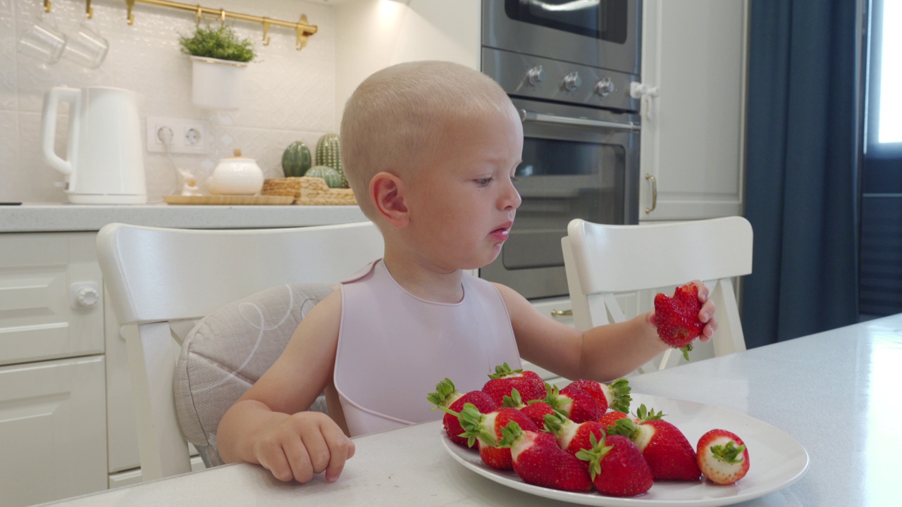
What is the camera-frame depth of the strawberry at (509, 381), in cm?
50.1
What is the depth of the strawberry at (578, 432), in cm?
39.8
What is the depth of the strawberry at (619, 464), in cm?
37.5
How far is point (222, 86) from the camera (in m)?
1.936
